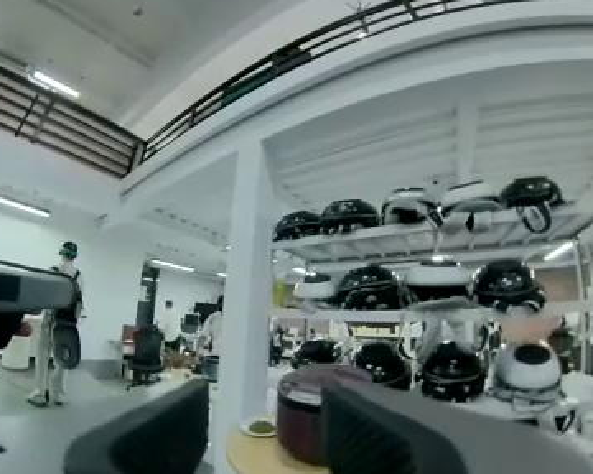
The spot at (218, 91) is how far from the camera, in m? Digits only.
2.70
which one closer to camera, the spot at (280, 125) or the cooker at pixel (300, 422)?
cooker at pixel (300, 422)
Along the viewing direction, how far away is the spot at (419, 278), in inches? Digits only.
42
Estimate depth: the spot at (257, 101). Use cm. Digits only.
177
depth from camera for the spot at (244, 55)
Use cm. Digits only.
341
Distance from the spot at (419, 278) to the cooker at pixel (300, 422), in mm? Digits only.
822
